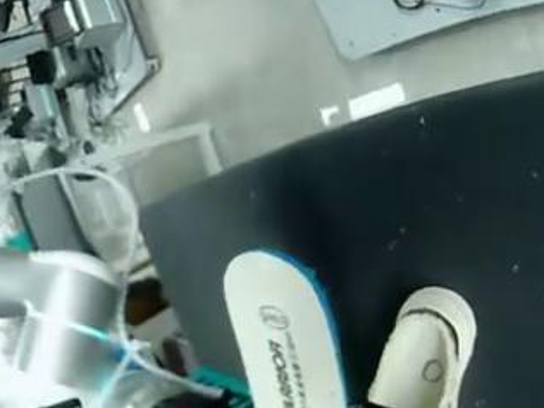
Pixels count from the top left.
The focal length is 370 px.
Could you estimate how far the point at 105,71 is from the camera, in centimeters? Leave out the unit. 188.1
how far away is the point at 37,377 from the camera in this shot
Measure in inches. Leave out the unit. 10.8
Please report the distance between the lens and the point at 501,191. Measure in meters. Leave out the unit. 0.245
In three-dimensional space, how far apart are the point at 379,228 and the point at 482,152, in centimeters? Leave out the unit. 12.8
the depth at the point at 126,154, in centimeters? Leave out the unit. 130.8
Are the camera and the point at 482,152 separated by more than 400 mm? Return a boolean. false
